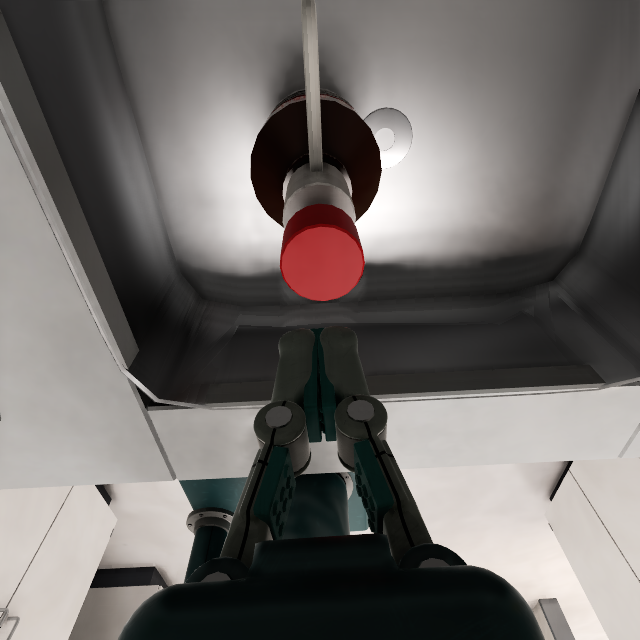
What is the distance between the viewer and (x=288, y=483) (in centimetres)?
8.5

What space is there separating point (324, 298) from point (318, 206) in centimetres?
4.5

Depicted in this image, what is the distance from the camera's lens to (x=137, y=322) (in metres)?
0.39

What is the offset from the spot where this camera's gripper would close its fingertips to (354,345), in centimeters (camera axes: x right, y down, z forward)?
(1.1, -0.7, -0.4)

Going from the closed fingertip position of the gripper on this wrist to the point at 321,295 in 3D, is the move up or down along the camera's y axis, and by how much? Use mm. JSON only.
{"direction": "up", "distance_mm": 27}

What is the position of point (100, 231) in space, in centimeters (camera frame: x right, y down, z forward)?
(-19.5, -7.9, 33.8)

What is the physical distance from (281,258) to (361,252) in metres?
0.04

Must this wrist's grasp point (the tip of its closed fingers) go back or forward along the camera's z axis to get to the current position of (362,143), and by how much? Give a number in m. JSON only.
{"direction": "forward", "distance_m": 0.173}

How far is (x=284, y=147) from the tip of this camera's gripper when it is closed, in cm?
21.7

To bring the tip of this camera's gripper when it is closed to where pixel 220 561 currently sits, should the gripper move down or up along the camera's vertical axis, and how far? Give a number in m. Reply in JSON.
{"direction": "down", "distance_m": 0.028}

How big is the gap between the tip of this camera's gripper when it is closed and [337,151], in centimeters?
20.8

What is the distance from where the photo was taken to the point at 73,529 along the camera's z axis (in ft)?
5.34

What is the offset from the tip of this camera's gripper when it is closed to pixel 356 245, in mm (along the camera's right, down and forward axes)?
(17, -48, 53)

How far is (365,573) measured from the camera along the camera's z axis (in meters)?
0.06

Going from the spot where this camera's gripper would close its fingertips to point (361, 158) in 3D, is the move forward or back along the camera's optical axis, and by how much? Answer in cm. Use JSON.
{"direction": "forward", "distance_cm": 17.2}

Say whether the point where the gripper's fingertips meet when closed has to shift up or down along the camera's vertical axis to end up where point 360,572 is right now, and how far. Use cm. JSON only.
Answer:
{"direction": "down", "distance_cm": 2.2}

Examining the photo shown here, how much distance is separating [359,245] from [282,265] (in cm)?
3.7

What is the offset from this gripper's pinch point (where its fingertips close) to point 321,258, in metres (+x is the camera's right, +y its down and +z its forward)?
(0.001, -0.043, 0.056)

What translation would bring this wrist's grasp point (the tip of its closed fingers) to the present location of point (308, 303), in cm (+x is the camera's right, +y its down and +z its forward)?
(-1.7, -3.9, 43.5)

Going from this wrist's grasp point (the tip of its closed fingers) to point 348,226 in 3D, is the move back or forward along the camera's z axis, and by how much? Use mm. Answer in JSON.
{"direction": "forward", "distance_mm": 57}
